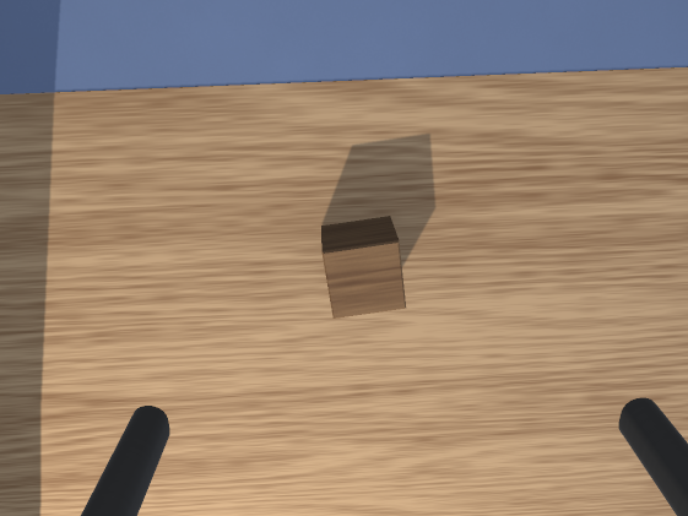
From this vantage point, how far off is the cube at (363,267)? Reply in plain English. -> The camera is separated from the cube at (363,267) by 8.3 inches.
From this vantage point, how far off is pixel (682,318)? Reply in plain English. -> The camera is separated from pixel (682,318) by 10.2 inches.
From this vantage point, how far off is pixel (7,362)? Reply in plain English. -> The camera is separated from pixel (7,362) by 10.0 inches.
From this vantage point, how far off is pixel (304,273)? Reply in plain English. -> The camera is separated from pixel (304,273) by 9.6 inches.
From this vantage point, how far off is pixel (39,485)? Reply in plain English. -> The camera is separated from pixel (39,485) by 11.2 inches.
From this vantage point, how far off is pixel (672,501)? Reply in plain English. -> The camera is separated from pixel (672,501) by 4.2 inches.
